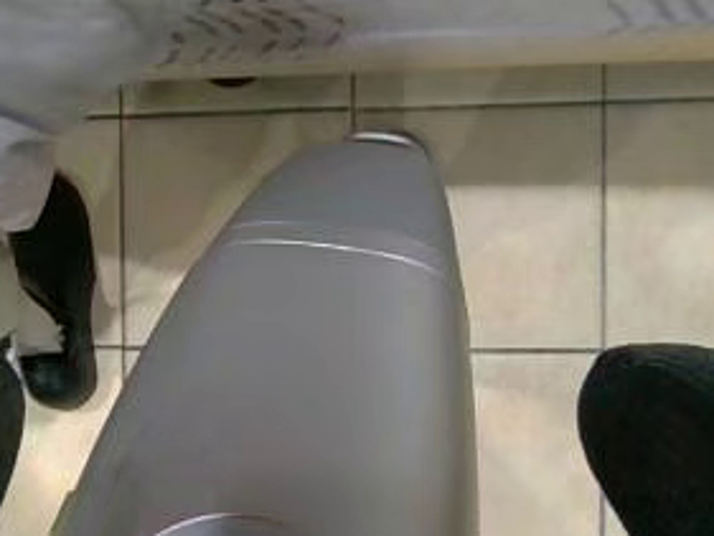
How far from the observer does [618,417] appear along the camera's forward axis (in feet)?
0.348

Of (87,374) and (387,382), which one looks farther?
(87,374)

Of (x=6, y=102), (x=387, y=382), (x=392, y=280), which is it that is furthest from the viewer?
(x=6, y=102)

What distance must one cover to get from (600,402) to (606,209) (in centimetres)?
68.4

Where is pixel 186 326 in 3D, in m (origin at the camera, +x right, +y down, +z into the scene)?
(-0.037, 0.013, 0.223)

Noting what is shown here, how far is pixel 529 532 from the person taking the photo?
2.555 feet

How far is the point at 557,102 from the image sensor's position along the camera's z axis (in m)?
0.766

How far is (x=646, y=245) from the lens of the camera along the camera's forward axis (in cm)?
77.5

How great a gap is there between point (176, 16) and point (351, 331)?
215 mm

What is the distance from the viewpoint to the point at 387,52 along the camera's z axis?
0.568 m

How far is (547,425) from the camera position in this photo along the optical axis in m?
0.772

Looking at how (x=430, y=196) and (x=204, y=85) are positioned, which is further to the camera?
(x=204, y=85)

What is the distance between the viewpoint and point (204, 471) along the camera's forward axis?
0.577 ft

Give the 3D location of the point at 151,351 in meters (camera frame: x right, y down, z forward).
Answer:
(-0.045, 0.018, 0.222)

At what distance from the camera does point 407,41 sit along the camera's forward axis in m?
0.550

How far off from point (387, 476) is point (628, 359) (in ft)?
0.276

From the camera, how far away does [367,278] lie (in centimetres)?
23.8

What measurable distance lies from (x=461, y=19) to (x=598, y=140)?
277mm

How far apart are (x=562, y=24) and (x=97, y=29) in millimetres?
258

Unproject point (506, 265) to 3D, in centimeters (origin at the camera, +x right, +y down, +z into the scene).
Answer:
(10.9, -0.1, 77.4)

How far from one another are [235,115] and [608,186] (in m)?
0.279

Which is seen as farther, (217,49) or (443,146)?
(443,146)

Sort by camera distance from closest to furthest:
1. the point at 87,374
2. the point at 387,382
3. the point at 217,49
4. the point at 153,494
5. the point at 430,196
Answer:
1. the point at 153,494
2. the point at 387,382
3. the point at 430,196
4. the point at 217,49
5. the point at 87,374
